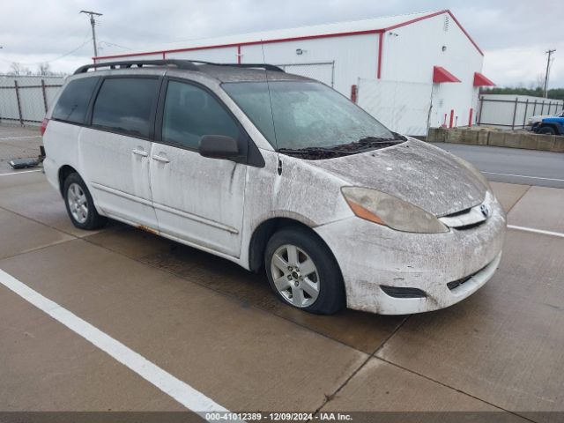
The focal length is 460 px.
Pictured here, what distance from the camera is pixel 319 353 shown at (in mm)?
2992

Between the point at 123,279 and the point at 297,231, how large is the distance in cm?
180

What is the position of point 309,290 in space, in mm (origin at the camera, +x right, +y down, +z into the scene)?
(204, 579, 3355)

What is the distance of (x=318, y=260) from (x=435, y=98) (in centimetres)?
2378

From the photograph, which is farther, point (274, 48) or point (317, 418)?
point (274, 48)

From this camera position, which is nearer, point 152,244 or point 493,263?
point 493,263

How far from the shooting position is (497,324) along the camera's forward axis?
11.0ft

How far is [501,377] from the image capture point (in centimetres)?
275

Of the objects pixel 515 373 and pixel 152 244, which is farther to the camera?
pixel 152 244

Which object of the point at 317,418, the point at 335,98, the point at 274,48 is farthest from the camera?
the point at 274,48

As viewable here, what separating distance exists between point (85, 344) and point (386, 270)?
2077 mm

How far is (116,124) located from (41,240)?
1704 millimetres

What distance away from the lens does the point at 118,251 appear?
4809mm

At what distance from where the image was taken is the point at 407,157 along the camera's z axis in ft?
12.2

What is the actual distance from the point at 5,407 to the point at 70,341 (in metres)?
0.65

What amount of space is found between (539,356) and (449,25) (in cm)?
2638

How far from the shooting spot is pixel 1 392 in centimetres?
263

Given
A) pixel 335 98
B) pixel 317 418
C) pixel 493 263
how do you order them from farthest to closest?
pixel 335 98
pixel 493 263
pixel 317 418

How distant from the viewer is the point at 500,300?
3.73 metres

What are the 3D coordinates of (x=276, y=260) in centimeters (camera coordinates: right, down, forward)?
(-4, 37, 349)

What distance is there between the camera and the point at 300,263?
338 cm

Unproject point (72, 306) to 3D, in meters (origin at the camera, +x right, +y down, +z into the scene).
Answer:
(-1.66, 0.75, 3.63)

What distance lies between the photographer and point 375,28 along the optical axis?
63.1 feet
